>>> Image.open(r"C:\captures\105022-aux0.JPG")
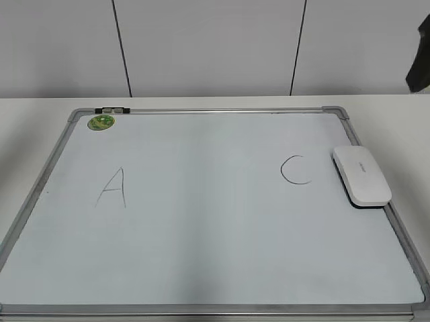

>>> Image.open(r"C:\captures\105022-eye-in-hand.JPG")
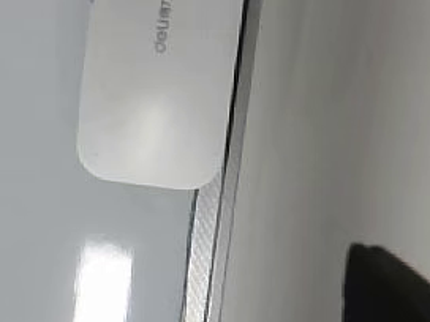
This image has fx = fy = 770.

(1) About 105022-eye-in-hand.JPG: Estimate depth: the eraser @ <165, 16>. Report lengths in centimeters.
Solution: ~32 cm
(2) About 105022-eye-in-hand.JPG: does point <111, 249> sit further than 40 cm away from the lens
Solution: no
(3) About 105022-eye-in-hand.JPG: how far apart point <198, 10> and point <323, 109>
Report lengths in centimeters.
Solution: ~8 cm
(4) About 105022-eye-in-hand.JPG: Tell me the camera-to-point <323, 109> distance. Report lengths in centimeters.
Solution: ~35 cm
